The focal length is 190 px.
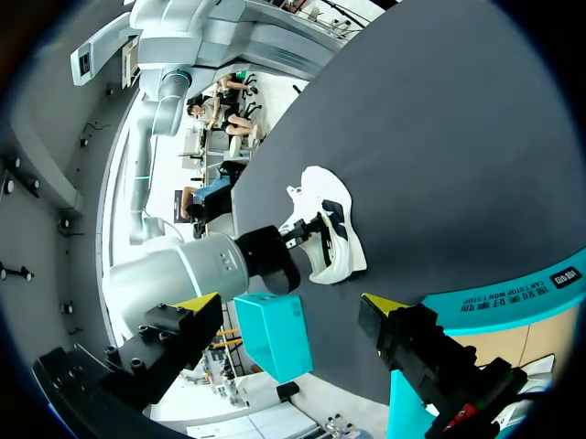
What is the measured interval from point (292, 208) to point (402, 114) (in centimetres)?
43.5

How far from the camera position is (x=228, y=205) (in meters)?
2.429

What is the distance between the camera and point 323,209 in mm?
410

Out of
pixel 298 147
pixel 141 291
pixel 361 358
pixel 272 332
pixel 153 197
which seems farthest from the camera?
pixel 153 197

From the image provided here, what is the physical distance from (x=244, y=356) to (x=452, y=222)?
3.805m

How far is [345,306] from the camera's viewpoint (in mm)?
441

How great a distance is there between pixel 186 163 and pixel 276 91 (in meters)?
2.097

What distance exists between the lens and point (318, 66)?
663 millimetres

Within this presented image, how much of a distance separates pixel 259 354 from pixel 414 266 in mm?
776

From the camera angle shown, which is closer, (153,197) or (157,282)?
(157,282)

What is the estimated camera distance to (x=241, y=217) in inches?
43.16

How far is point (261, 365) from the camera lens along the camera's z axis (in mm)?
622

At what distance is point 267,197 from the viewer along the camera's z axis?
78.2 centimetres

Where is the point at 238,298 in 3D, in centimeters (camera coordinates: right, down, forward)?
(-22.4, 31.6, 75.5)

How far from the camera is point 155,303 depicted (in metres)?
0.159

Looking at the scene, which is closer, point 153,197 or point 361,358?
point 361,358

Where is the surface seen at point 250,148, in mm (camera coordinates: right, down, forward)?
(-627, -1155, 2758)

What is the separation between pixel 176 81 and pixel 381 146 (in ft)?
2.424

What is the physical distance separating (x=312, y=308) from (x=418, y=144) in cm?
52.2

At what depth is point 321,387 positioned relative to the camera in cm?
165.0

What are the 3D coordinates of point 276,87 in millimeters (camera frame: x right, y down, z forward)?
(-225, -2002, 2311)

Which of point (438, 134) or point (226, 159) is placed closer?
point (438, 134)

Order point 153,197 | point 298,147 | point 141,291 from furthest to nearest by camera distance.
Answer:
point 153,197, point 298,147, point 141,291
